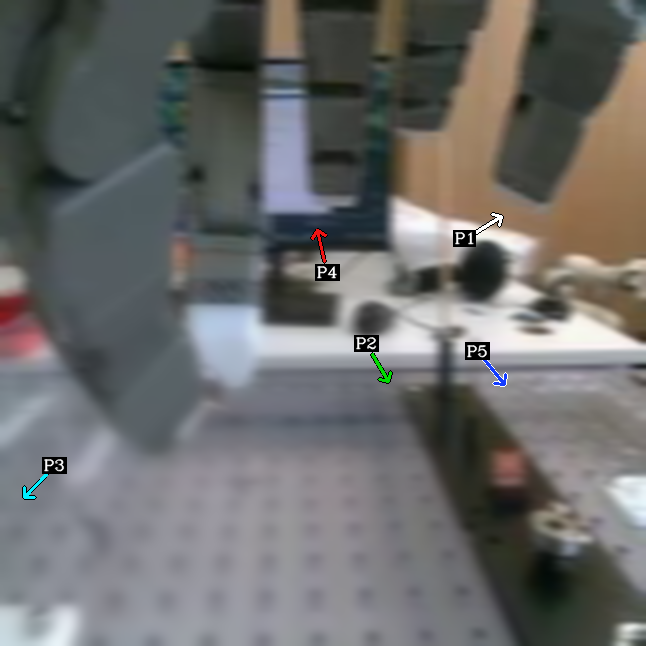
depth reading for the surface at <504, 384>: 49.3 cm.
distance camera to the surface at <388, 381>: 49.6 cm.
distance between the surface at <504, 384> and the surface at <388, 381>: 11.0 cm.
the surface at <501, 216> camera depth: 253.1 cm.
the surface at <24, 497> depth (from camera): 32.7 cm.
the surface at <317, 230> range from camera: 115.9 cm.
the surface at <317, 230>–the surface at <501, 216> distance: 165.2 cm.
